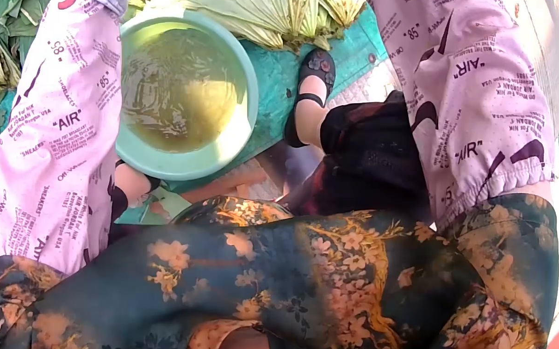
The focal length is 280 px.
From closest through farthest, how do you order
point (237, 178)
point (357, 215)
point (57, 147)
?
point (57, 147) → point (357, 215) → point (237, 178)

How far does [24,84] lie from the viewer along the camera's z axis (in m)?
0.148

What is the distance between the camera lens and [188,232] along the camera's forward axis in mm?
249

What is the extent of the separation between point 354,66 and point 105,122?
0.610 metres

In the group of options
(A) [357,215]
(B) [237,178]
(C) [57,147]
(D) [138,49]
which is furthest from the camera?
(B) [237,178]

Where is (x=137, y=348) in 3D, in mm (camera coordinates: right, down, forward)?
(-93, 129, 158)

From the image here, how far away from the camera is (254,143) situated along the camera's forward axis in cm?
65.1

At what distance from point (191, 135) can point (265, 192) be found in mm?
239

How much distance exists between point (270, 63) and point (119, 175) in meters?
0.429

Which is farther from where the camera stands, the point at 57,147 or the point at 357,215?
the point at 357,215

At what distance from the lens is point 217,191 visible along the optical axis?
2.249ft

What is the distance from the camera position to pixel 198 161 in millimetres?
585

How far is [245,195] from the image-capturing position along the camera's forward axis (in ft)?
2.287

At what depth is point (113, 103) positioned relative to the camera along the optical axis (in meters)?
0.224

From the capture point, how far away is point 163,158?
0.577 meters

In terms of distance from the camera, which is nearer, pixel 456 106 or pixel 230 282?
pixel 456 106

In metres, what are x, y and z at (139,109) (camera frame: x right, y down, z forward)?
(-0.305, -0.143, 0.559)

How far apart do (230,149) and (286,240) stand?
0.348m

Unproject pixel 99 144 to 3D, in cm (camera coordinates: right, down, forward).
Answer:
(-14.7, -2.3, 19.9)

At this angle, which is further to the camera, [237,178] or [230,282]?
[237,178]

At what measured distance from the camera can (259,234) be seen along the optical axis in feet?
0.828

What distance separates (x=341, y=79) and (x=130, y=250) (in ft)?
1.985

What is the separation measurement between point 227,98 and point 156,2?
0.868 ft
